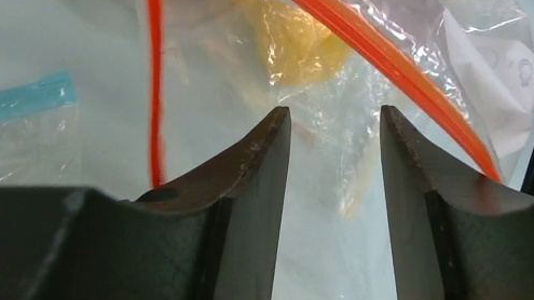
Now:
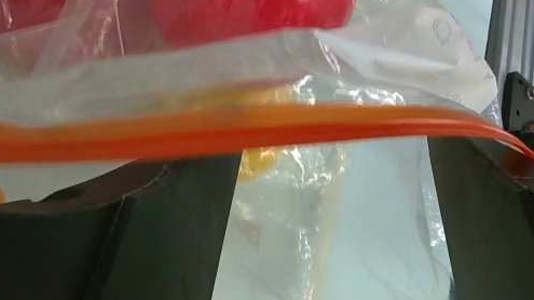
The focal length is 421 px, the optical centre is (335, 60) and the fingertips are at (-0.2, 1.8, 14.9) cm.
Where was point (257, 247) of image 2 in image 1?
[309, 152]
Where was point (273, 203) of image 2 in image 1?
[328, 119]
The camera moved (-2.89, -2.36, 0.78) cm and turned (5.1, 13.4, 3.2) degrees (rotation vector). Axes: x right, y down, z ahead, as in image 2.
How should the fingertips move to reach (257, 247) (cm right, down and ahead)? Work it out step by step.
Same point in image 1: (309, 152)
Lens distortion: small
Without the rotation = (309, 152) rotated by (-5.1, -13.4, -3.2) degrees = (212, 201)
Shift in y = 201 - 247 = -46 px
Pixels from centre = 201 - 60 = 141 px
Depth = (focal length * move down - pixels from centre * move ahead) / shift = (421 * (-2.36) - 141 * 0.78) / (-46) = (-993.56 - 109.98) / (-46) = -1103.54 / (-46) = 24.0 cm
Right of the camera ≈ -4.5 cm
Down from the camera ≈ 10.8 cm
Offset = (right, down, depth) - fingertips = (-4.5, 10.8, 24.0) - (-0.2, 1.8, 14.9) = (-4.3, 9.0, 9.1) cm
Would the fingertips close on that exact spot? no
